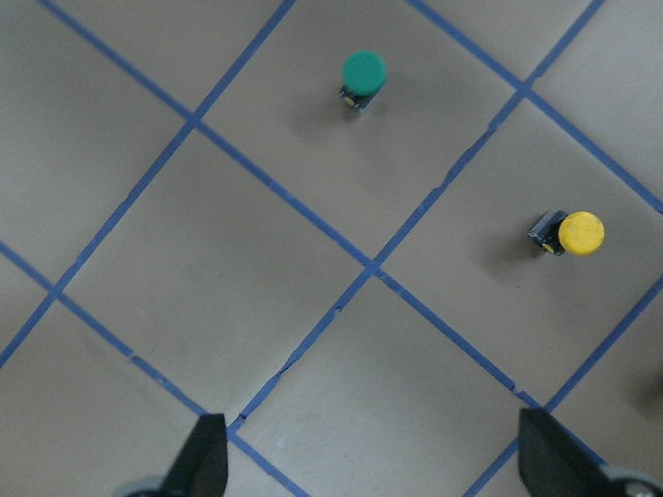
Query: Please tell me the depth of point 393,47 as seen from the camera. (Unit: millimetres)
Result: It's roughly 489 mm from the lens.
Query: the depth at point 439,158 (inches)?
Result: That's 19.5 in.
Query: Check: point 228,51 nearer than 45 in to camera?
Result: Yes
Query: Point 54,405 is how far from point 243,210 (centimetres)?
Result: Just about 29.6 cm.
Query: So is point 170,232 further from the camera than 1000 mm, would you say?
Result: No
